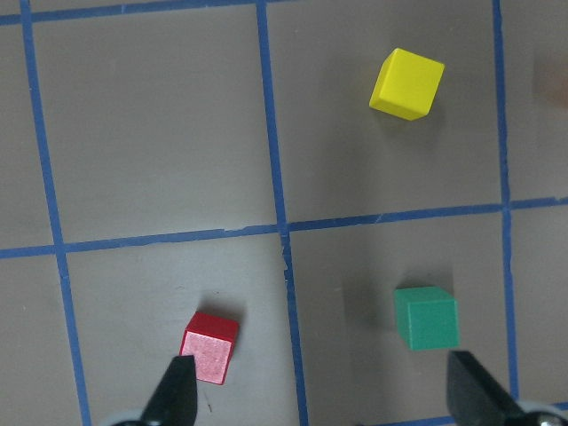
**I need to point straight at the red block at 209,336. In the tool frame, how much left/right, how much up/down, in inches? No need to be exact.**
left by 3 inches, then down by 3 inches

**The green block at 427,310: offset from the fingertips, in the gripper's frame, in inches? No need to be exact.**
right by 5 inches, then down by 2 inches, then forward by 9 inches

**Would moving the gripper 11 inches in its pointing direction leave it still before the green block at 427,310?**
nope

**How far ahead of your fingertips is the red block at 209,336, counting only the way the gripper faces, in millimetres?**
223 millimetres

